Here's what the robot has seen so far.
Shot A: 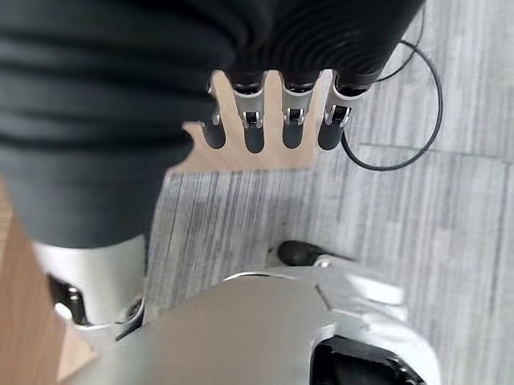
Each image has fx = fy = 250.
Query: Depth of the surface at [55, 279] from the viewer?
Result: 7.3 cm
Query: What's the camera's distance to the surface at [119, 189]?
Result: 6.4 cm
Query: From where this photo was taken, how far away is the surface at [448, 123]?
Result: 57.6 cm
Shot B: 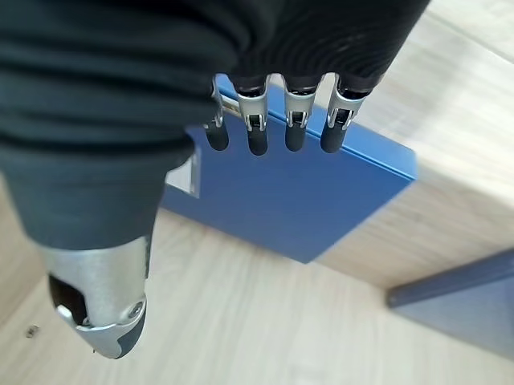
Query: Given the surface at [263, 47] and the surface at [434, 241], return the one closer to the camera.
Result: The surface at [263, 47]
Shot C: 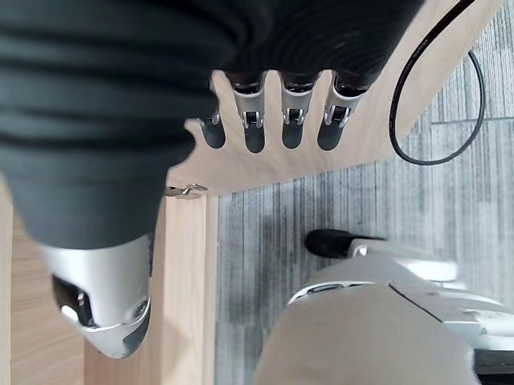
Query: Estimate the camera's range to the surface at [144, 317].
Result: 9.7 cm
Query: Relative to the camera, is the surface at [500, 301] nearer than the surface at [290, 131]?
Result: Nope
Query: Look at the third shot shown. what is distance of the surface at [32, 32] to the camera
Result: 4.0 cm
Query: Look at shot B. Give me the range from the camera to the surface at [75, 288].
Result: 6.9 cm
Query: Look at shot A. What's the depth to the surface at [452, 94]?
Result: 58.3 cm
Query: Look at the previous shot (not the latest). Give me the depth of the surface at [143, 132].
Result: 5.1 cm
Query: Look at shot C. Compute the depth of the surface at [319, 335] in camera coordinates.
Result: 15.8 cm
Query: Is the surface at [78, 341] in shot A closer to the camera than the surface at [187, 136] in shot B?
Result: Nope
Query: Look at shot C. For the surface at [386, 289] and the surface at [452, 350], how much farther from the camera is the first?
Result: 7.8 cm
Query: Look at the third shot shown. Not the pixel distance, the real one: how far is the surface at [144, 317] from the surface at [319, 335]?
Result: 11.2 cm
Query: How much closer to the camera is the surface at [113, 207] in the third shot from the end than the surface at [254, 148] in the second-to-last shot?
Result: 11.1 cm
